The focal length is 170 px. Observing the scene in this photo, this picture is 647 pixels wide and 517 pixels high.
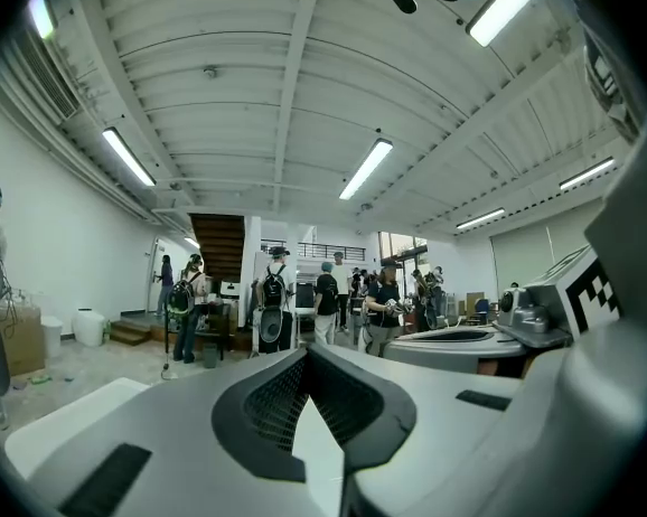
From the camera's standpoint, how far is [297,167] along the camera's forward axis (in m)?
2.300

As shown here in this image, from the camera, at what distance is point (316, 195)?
306.5 centimetres

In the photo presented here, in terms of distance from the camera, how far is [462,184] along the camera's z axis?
2.421 meters

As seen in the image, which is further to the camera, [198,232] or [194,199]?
[198,232]

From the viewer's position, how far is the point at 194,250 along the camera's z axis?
4612 mm

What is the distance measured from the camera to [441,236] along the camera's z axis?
464.1 cm

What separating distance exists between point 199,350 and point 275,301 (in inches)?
65.78

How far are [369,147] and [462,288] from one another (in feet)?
17.120

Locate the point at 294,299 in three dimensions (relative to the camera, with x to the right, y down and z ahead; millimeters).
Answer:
(-529, 767, 3073)

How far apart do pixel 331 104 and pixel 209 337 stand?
3.424 m

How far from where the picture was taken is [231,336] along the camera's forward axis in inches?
101.08

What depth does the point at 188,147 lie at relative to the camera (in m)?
1.610

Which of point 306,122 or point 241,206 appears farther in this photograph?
point 241,206

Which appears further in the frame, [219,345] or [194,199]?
[194,199]

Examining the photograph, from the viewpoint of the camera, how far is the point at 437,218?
3.711 m

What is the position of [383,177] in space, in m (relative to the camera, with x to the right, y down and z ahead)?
(0.967, -1.297, 2.507)

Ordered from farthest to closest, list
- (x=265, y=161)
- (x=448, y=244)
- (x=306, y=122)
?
1. (x=448, y=244)
2. (x=265, y=161)
3. (x=306, y=122)

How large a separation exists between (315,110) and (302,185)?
1.384 m

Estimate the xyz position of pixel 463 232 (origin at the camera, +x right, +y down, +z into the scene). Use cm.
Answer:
(444.2, -83.8, 452.4)

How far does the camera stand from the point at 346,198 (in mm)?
2547

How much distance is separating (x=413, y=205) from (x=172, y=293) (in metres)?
4.434

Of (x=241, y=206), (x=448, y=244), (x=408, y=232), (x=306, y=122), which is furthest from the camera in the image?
(x=448, y=244)

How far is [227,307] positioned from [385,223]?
3.878 m
